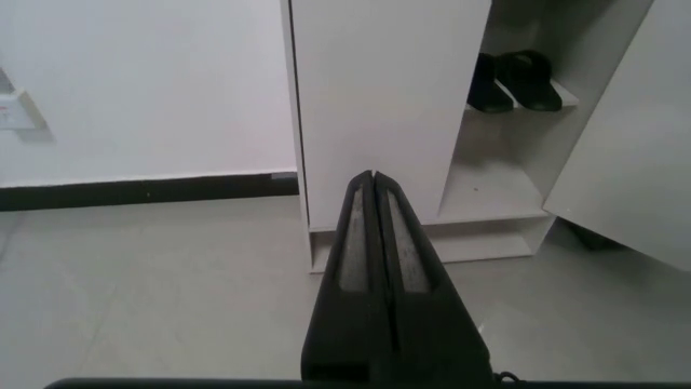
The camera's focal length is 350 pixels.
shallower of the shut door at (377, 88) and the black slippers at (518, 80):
The shut door
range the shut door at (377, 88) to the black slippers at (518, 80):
34.2cm
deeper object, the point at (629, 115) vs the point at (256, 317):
The point at (256, 317)
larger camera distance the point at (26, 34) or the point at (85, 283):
The point at (85, 283)
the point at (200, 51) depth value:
70.2cm
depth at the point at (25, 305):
73.5cm
